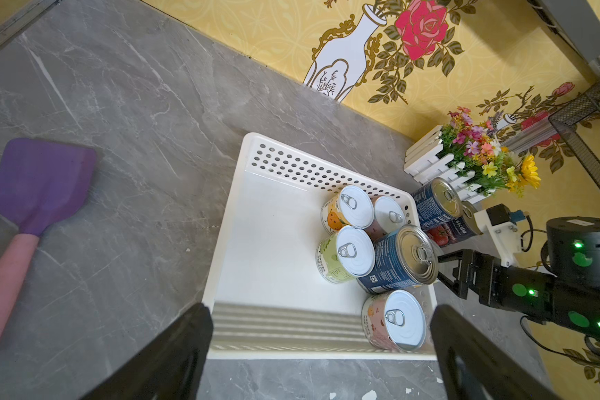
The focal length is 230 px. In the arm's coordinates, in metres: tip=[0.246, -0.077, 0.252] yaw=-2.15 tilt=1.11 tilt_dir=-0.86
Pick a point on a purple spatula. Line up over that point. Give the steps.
Purple spatula: at (43, 175)
Spot straight below the gripper: (216, 336)
Gap right in the image ≈ -0.218 m
Gap up in the image ≈ 0.141 m
Image right, in the arm's axes = (cos(yaw), sin(yaw)) = (cos(-2.15), sin(-2.15)) = (-0.547, -0.837)
Image up, in the arm's axes = (-sin(yaw), cos(yaw)) = (0.837, -0.547)
Move = gap right · image right + gap up · image up = -0.218 · (-0.547, -0.837) + 0.141 · (0.837, -0.547) = (0.237, 0.105) m
Goal = tip + move = (0.246, -0.077) + (0.237, 0.105) = (0.483, 0.028) m
Distance to move = √(0.237² + 0.105²) = 0.259 m
Lined up before the move (within 0.02 m)? 0.259 ≥ 0.02, so no
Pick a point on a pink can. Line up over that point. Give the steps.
Pink can: at (393, 315)
Spot straight below the gripper: (216, 336)
Gap right in the image ≈ 0.229 m
Gap up in the image ≈ 0.026 m
Image right, in the arm's axes = (cos(yaw), sin(yaw)) = (cos(-2.15), sin(-2.15)) = (-0.547, -0.837)
Image up, in the arm's axes = (-sin(yaw), cos(yaw)) = (0.837, -0.547)
Move = gap right · image right + gap up · image up = 0.229 · (-0.547, -0.837) + 0.026 · (0.837, -0.547) = (-0.104, -0.206) m
Goal = tip + move = (0.246, -0.077) + (-0.104, -0.206) = (0.142, -0.283) m
Distance to move = √((-0.104)² + (-0.206)²) = 0.231 m
Lined up before the move (within 0.02 m)? 0.231 ≥ 0.02, so no
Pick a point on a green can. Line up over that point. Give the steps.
Green can: at (344, 254)
Spot straight below the gripper: (216, 336)
Gap right in the image ≈ 0.153 m
Gap up in the image ≈ 0.099 m
Image right, in the arm's axes = (cos(yaw), sin(yaw)) = (cos(-2.15), sin(-2.15)) = (-0.547, -0.837)
Image up, in the arm's axes = (-sin(yaw), cos(yaw)) = (0.837, -0.547)
Move = gap right · image right + gap up · image up = 0.153 · (-0.547, -0.837) + 0.099 · (0.837, -0.547) = (-0.001, -0.182) m
Goal = tip + move = (0.246, -0.077) + (-0.001, -0.182) = (0.245, -0.259) m
Distance to move = √((-0.001)² + (-0.182)²) = 0.182 m
Lined up before the move (within 0.02 m)? 0.182 ≥ 0.02, so no
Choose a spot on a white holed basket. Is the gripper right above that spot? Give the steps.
White holed basket: at (282, 314)
Spot straight below the gripper: (216, 336)
Gap right in the image ≈ 0.083 m
Gap up in the image ≈ 0.027 m
Image right, in the arm's axes = (cos(yaw), sin(yaw)) = (cos(-2.15), sin(-2.15)) = (-0.547, -0.837)
Image up, in the arm's axes = (-sin(yaw), cos(yaw)) = (0.837, -0.547)
Move = gap right · image right + gap up · image up = 0.083 · (-0.547, -0.837) + 0.027 · (0.837, -0.547) = (-0.023, -0.084) m
Goal = tip + move = (0.246, -0.077) + (-0.023, -0.084) = (0.223, -0.161) m
Distance to move = √((-0.023)² + (-0.084)²) = 0.087 m
Lined up (within 0.02 m)? 0.087 ≥ 0.02, so no
